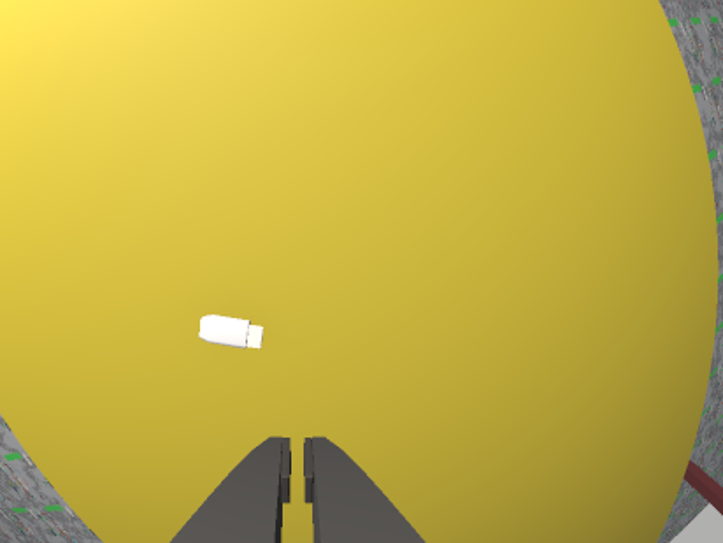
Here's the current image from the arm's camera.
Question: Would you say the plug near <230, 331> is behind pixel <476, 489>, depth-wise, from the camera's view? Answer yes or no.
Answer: no

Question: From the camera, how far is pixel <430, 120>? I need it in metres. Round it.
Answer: I'd say 0.22 meters.

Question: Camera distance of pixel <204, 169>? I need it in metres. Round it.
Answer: 0.20 meters from the camera.

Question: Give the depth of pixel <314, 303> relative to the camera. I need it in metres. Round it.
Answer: Roughly 0.23 meters from the viewpoint.

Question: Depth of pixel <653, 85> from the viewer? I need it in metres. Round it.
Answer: The camera is 0.24 meters from pixel <653, 85>.

